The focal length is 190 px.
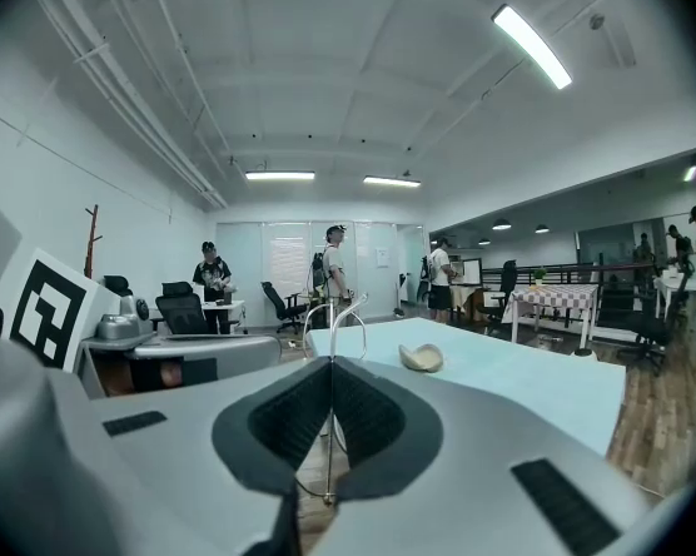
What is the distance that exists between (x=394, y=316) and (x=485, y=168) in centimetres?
363.3

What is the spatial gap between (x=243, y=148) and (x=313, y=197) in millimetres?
1782

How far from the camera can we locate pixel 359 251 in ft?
14.02

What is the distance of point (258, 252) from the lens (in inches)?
144.92

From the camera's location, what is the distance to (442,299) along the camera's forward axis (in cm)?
293.4

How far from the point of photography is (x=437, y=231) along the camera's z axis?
4528 millimetres

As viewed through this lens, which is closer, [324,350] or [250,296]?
[324,350]

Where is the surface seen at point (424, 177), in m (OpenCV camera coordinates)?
(2.029, -2.572, 4.369)

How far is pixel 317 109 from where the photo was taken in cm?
221.9

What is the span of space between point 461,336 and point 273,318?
365.6cm

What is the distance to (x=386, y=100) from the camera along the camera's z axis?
2108mm

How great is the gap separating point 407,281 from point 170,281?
5.49 m

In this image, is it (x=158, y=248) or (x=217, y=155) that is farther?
(x=217, y=155)

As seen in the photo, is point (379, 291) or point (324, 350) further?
point (379, 291)

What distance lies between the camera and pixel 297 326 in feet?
11.81

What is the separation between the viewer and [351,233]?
4205 mm

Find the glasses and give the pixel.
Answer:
(332, 324)

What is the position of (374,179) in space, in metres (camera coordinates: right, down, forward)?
(0.500, -1.743, 3.114)
